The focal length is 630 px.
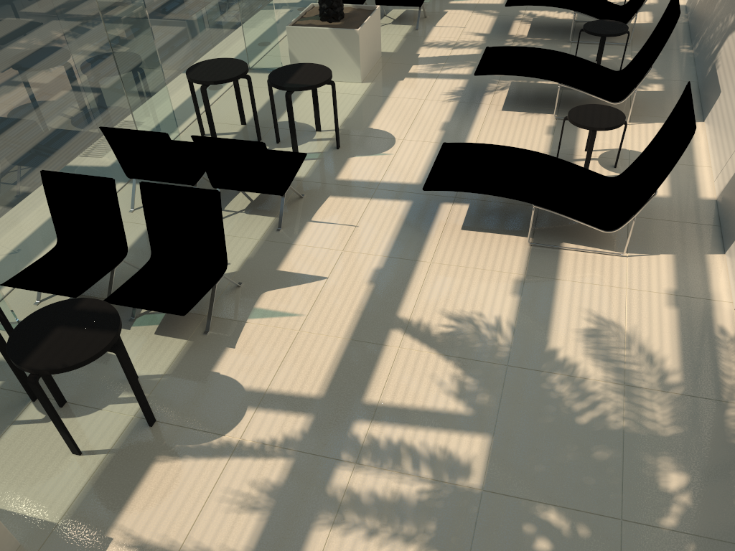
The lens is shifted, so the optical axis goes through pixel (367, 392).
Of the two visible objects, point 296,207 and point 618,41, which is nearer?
point 296,207

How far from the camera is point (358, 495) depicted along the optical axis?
3886mm

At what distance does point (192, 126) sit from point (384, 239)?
3.48 m

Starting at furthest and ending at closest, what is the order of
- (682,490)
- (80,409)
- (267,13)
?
(267,13)
(80,409)
(682,490)

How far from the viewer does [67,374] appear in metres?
4.74

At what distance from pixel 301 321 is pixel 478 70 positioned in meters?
4.34

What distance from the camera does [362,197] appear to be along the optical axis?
6.33 meters

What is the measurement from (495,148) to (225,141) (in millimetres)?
2508

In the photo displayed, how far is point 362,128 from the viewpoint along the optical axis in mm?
7417

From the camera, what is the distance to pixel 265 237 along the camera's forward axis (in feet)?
19.4

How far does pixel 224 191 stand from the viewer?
6536 millimetres

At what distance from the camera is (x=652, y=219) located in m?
5.84

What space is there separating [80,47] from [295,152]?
2.13 meters

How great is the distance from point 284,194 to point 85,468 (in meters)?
3.17

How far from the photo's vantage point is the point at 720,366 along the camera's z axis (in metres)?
4.51

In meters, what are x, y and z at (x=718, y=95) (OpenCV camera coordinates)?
(3.90, -3.29, 6.95)

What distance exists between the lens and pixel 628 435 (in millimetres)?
4116

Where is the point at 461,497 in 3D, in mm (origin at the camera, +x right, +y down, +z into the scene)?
(580, 649, 3844)

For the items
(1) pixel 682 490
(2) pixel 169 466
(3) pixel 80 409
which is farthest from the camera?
(3) pixel 80 409

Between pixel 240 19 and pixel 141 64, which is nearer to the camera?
pixel 141 64

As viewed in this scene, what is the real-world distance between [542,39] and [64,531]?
920 cm

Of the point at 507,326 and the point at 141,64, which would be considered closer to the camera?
the point at 507,326

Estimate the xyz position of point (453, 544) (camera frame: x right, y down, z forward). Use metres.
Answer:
(0.50, 0.89, 3.63)
